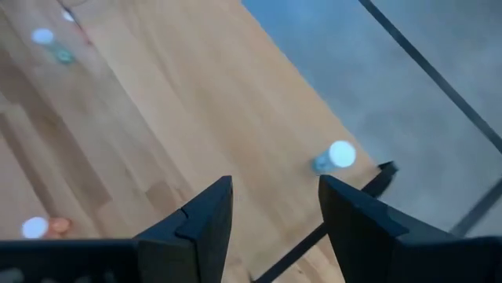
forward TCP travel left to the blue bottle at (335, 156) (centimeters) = 12.9
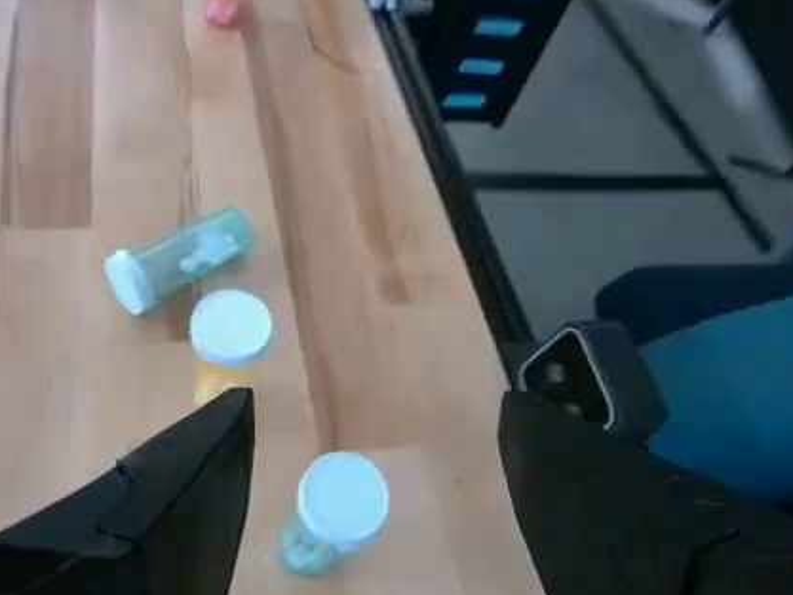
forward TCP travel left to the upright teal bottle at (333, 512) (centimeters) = 4.8
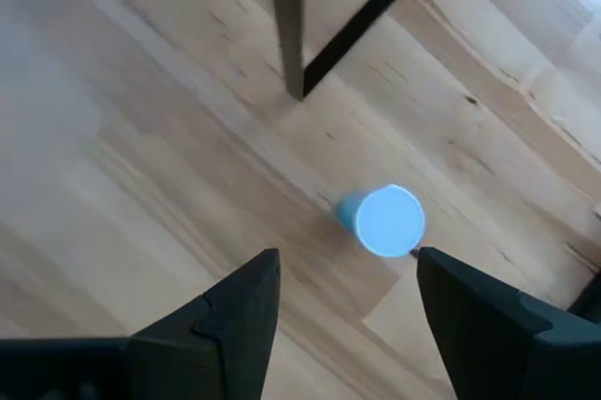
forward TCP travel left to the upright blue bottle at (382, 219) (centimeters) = 2.5
